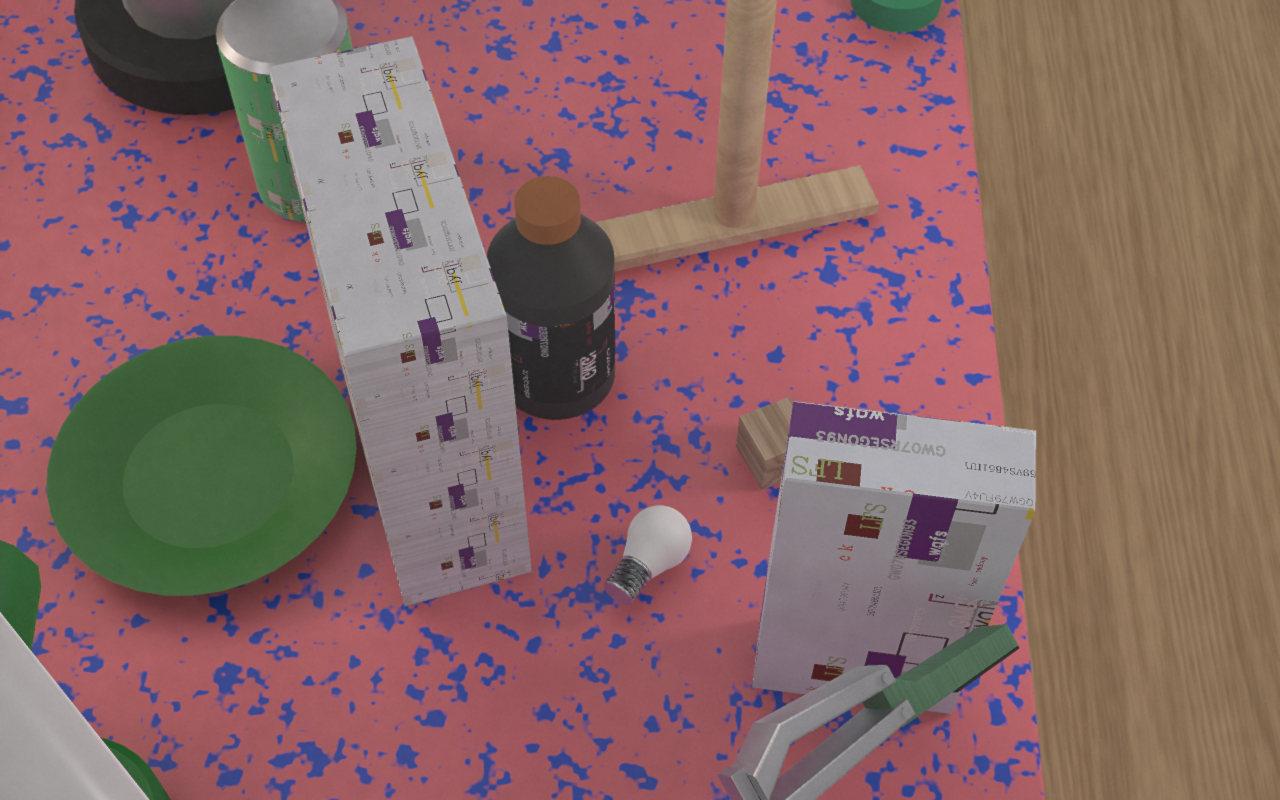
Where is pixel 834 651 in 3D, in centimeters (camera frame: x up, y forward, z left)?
(-11.0, 72.5, -8.5)

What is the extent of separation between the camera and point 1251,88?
2.135 m

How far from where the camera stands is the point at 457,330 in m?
0.627

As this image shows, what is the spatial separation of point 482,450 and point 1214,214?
5.061 feet

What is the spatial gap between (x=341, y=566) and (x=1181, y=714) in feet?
3.663

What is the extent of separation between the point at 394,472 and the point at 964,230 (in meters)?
0.386

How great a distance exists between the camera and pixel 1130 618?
1711 millimetres

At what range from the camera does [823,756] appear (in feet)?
2.052

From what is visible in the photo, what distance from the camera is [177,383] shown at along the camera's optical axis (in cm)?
84.8

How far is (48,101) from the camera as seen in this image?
97.1cm

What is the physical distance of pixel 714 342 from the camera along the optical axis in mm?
878

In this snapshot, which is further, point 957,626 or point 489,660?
point 489,660

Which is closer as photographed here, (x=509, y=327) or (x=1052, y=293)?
(x=509, y=327)

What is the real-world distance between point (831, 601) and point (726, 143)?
0.276 meters

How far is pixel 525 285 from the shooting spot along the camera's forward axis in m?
0.769

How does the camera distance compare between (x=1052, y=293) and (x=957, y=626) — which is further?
(x=1052, y=293)

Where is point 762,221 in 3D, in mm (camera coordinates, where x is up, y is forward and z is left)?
(98, 909, -67)

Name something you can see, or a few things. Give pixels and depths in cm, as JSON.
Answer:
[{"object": "bottle", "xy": [556, 301], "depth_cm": 77.1}, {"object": "box", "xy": [887, 541], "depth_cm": 64.0}]
